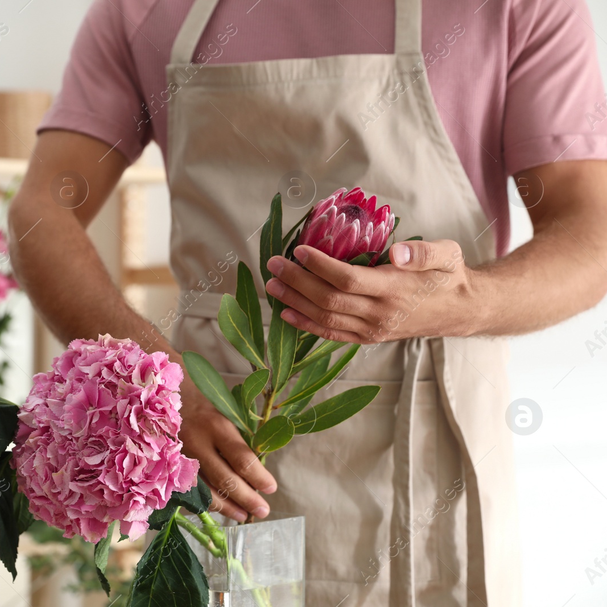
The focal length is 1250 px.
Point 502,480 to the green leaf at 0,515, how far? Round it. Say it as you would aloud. Sixty centimetres.
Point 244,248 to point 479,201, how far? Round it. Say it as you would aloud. Twenty-seven centimetres.
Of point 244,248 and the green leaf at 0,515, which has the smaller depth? The green leaf at 0,515.
